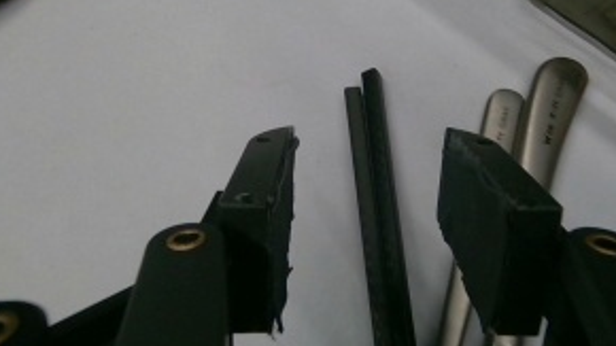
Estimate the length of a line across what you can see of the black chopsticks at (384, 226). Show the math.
True span ~ 1.1 cm
Opposite edges: (362, 230), (398, 225)
Span in the image = sqrt((398 - 362)**2 + (230 - 225)**2) = 36 px
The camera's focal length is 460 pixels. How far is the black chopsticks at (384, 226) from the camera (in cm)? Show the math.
Depth = focal length * true span / span in the image = 460 * 1.1 / 36 = 14.1 cm
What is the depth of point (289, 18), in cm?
19.6
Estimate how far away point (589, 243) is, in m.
0.066
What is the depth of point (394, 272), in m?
0.138
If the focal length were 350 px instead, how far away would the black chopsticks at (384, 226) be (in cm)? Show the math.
Depth = focal length * true span / span in the image = 350 * 1.1 / 36 = 10.7 cm
